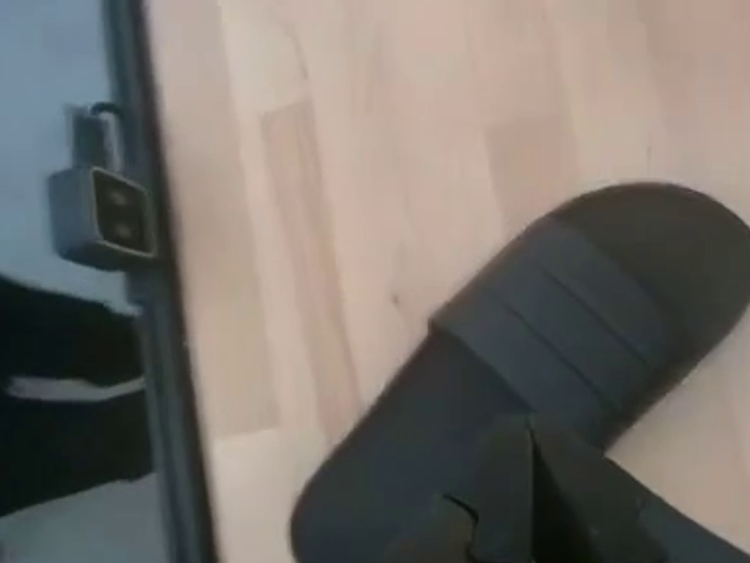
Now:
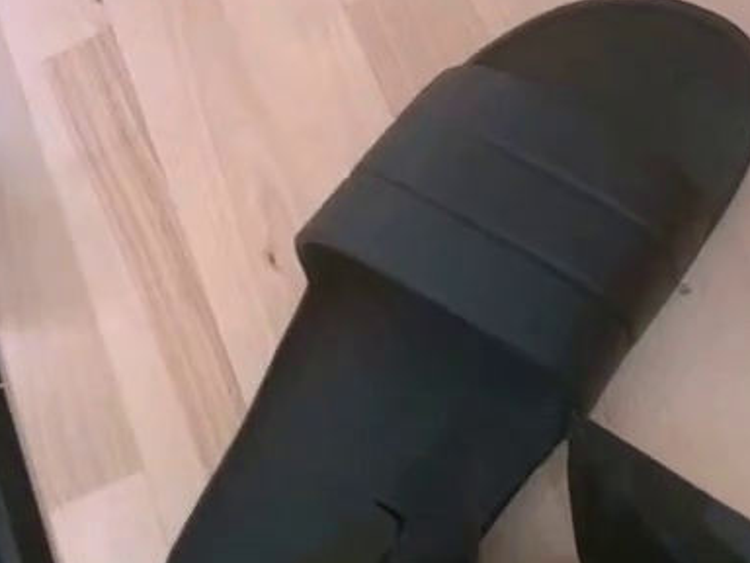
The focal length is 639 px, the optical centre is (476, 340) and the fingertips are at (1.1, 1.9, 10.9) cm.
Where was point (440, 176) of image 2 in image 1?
[528, 301]
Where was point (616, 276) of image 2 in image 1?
[626, 396]
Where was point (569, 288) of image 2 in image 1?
[597, 398]
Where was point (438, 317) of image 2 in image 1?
[508, 393]
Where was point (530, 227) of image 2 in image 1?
[580, 353]
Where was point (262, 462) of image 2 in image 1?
[376, 450]
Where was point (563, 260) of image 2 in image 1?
[598, 381]
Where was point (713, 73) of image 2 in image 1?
[724, 255]
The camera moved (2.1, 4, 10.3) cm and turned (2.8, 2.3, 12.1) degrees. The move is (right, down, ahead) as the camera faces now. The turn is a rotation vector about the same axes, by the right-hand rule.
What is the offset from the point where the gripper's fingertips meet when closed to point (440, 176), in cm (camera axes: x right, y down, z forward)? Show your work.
In image 1: (528, 301)
Lens distortion: small
With the camera's turn undone = (528, 301) rotated by (-2.8, -2.3, -12.1) degrees = (496, 325)
Disparity in y = 325 - 176 = 149 px
Pixels from centre = 325 - 340 = -15 px
Depth = (focal length * move down - pixels from centre * move ahead) / disparity = (639 * 4 - (-15) * 10.3) / 149 = (2556 - (-154.5)) / 149 = 2710.5 / 149 = 18.2 cm
Right of the camera = (x - centre x) * depth / focal length = (440 - 476) * 18.2 / 639 = -1.0 cm
Down from the camera = (y - centre y) * depth / focal length = (176 - 340) * 18.2 / 639 = -4.7 cm
From the fingertips = (right, down, depth) - fingertips = (-1.0, -4.7, 18.2) - (1.1, 1.9, 10.9) = (-2.1, -6.6, 7.3) cm
Between the fingers? no
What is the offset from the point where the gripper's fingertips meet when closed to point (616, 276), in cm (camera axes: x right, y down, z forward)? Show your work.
In image 1: (626, 396)
Lens distortion: small
With the camera's turn undone = (626, 396) rotated by (-2.8, -2.3, -12.1) degrees = (612, 397)
Disparity in y = 397 - 276 = 121 px
Pixels from centre = 397 - 340 = 57 px
Depth = (focal length * move down - pixels from centre * move ahead) / disparity = (639 * 4 - 57 * 10.3) / 121 = (2556 - 587.1) / 121 = 1968.9 / 121 = 16.3 cm
Right of the camera = (x - centre x) * depth / focal length = (616 - 476) * 16.3 / 639 = 3.6 cm
Down from the camera = (y - centre y) * depth / focal length = (276 - 340) * 16.3 / 639 = -1.6 cm
From the fingertips = (right, down, depth) - fingertips = (3.6, -1.6, 16.3) - (1.1, 1.9, 10.9) = (2.5, -3.5, 5.4) cm
Between the fingers? no
